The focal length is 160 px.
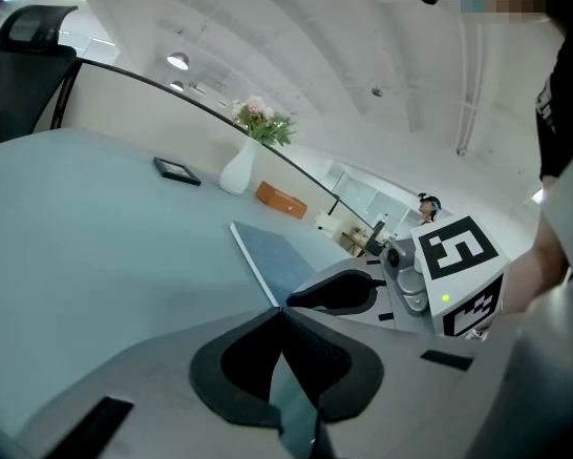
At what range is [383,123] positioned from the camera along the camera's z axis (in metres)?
3.132

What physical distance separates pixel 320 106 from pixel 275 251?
16.847 feet

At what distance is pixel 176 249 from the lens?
165mm

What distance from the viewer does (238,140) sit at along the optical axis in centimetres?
64.8

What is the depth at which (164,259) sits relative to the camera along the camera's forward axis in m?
0.140

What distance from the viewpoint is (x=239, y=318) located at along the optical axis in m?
0.083

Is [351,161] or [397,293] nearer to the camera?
[397,293]

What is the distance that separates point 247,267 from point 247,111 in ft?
1.503

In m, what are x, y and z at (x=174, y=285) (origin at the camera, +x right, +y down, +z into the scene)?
(-0.105, 0.053, 0.124)

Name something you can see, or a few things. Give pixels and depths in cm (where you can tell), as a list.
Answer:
- black chair (16, 66)
- orange box (281, 199): 70.2 cm
- white vase (238, 170): 50.3 cm

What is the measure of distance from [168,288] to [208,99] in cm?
656.9

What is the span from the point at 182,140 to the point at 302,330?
2.385 feet

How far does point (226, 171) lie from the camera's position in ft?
1.629

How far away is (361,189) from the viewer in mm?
4082

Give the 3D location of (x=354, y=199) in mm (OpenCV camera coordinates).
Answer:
(1879, -845, 4205)

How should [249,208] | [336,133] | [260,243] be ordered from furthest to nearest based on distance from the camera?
[336,133]
[249,208]
[260,243]

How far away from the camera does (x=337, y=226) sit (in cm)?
130.6

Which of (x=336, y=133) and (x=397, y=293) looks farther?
(x=336, y=133)
